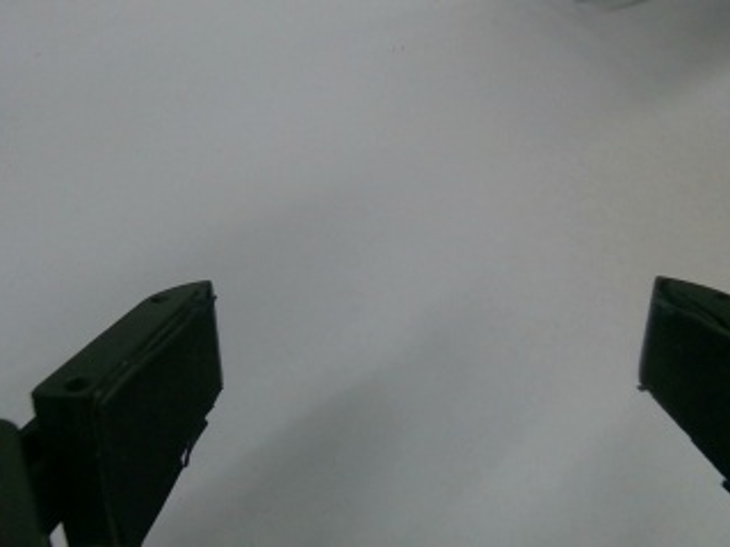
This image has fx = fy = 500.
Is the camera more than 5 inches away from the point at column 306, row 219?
yep
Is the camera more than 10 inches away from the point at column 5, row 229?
nope
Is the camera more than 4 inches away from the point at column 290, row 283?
yep
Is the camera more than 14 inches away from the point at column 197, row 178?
nope
